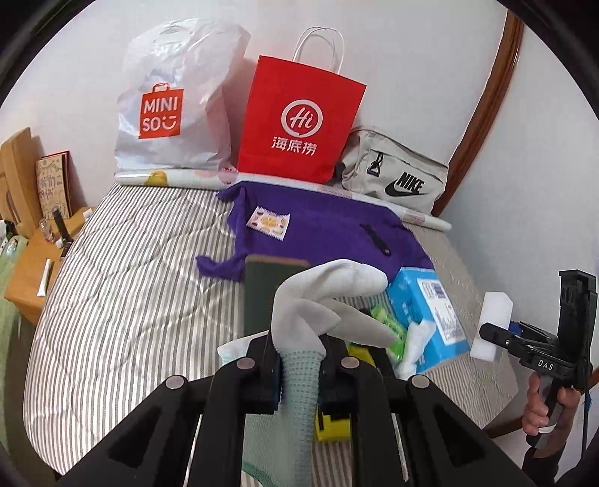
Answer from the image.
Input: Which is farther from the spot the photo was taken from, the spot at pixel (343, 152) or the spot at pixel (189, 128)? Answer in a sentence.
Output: I think the spot at pixel (343, 152).
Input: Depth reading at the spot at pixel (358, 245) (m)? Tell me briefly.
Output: Estimated at 0.415 m.
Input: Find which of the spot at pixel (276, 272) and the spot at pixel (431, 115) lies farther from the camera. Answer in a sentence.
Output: The spot at pixel (431, 115) lies farther out.
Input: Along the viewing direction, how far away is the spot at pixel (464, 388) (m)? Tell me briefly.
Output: 0.265 m.
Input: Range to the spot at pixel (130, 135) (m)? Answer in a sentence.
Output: It's 0.298 m away.
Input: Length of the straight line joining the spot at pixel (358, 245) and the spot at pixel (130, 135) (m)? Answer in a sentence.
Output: It's about 0.485 m.
